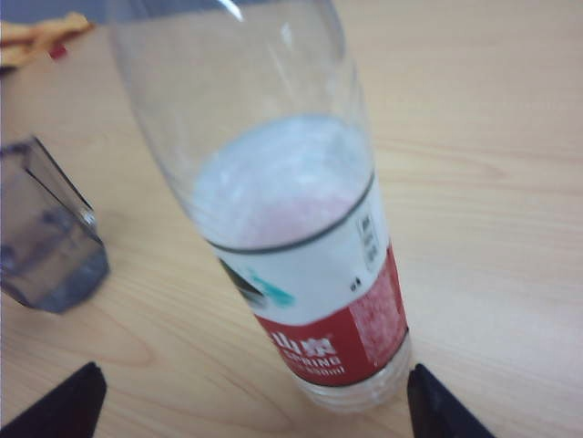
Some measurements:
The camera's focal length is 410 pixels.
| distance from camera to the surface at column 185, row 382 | 24 cm |
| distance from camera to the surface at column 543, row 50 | 37 cm |
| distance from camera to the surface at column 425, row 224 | 27 cm |
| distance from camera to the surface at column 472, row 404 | 19 cm |
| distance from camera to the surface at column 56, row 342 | 29 cm |
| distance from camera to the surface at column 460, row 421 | 8 cm |
